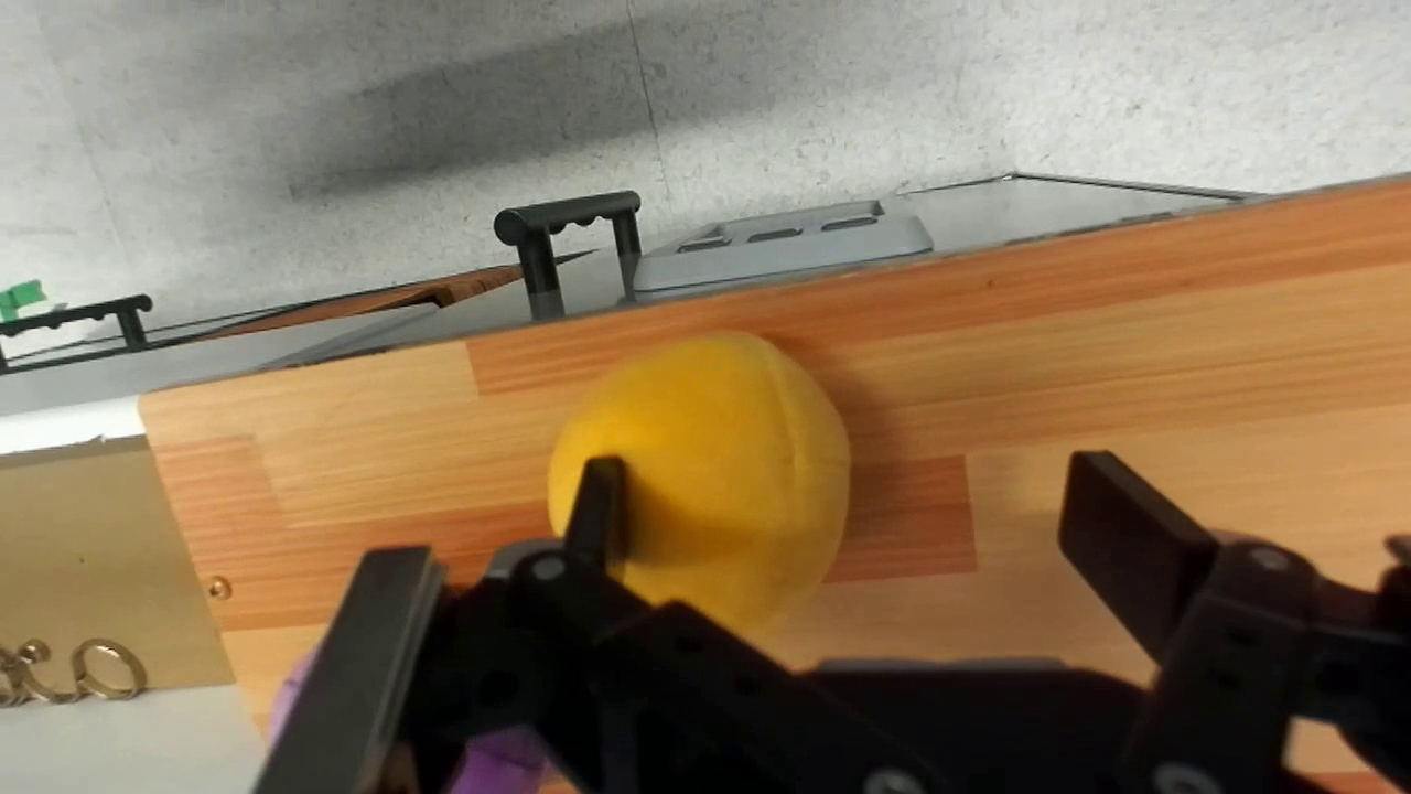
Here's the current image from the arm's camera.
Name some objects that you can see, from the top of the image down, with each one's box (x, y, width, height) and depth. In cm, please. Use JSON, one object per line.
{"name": "yellow ball", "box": [549, 333, 301, 299], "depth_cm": 15.8}
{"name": "metal ring", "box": [15, 640, 70, 65], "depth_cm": 40.0}

